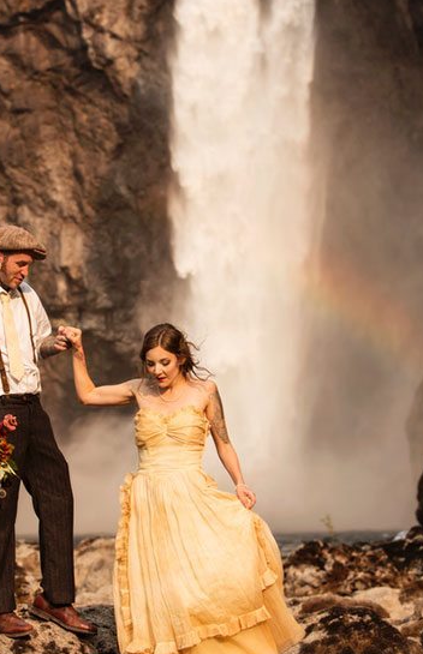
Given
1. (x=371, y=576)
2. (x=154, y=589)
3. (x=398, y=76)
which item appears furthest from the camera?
(x=398, y=76)

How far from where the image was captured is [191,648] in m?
6.49

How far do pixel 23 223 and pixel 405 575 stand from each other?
2636 cm

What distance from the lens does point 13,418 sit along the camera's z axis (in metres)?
7.14

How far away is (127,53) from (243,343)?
32.9 ft

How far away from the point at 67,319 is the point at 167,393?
3113 cm

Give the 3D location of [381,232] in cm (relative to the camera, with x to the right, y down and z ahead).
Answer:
(525, -294, 3658)

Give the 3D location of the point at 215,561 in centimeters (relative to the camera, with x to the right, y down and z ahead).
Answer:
(2, 130, 665)

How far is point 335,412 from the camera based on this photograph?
3826 cm

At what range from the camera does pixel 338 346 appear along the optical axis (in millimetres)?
38354

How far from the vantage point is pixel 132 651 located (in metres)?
6.48

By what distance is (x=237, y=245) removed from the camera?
3835 cm

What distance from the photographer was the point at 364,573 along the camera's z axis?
1461 centimetres

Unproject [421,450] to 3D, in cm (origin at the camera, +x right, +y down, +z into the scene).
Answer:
(517, 305, 2950)

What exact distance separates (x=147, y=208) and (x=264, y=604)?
32.2 meters

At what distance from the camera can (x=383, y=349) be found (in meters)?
37.6

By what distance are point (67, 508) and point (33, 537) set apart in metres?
22.1

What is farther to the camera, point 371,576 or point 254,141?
point 254,141

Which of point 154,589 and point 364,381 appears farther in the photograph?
point 364,381

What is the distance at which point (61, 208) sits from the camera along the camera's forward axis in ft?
126

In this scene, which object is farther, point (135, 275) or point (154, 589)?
point (135, 275)

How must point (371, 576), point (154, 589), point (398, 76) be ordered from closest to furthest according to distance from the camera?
point (154, 589) → point (371, 576) → point (398, 76)

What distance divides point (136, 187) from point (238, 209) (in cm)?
340
